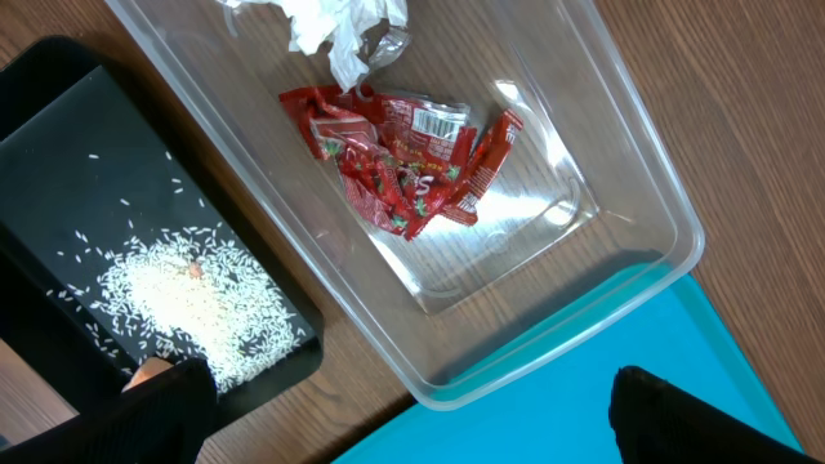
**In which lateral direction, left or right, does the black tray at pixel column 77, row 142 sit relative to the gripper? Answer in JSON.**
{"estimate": "left"}

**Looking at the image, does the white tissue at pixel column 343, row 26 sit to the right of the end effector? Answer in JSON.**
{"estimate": false}

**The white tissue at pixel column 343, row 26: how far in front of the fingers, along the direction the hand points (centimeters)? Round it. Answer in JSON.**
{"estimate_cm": 19}

